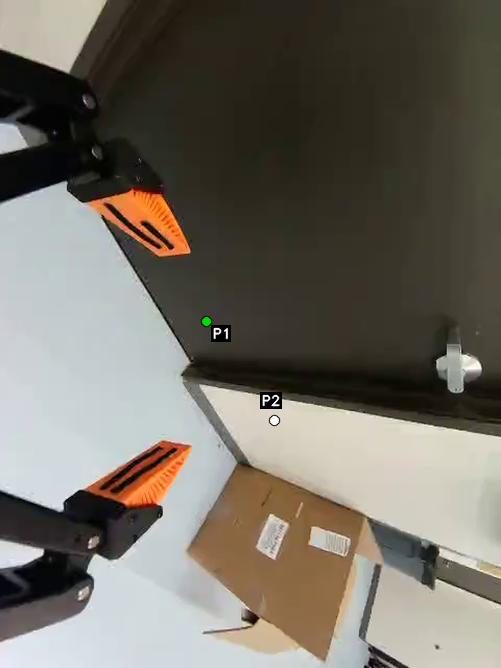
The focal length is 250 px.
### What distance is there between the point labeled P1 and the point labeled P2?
approx 0.482 metres

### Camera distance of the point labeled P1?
Its depth is about 0.991 metres.

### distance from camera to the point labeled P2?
1.000 metres or so.

